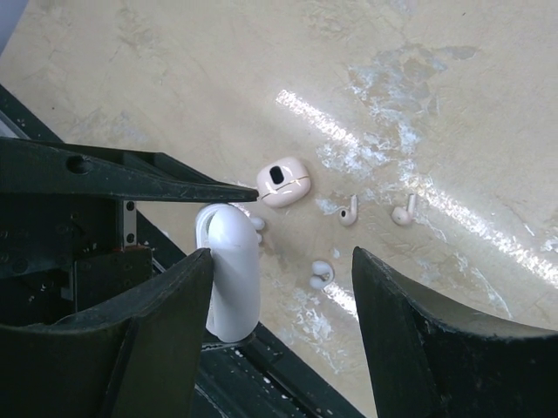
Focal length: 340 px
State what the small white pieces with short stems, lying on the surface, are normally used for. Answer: They look like wireless earbuds, which are used for listening to audio.
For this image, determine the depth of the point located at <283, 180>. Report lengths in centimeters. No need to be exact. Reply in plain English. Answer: The depth is 34 cm.
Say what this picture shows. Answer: A black gripper holds a white rounded object above a beige surface, where a small pale case and several small white pieces that look like earbuds are scattered.
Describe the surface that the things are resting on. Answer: They are on a smooth beige floor or slab with worn, pale patches and streaks of light across it.
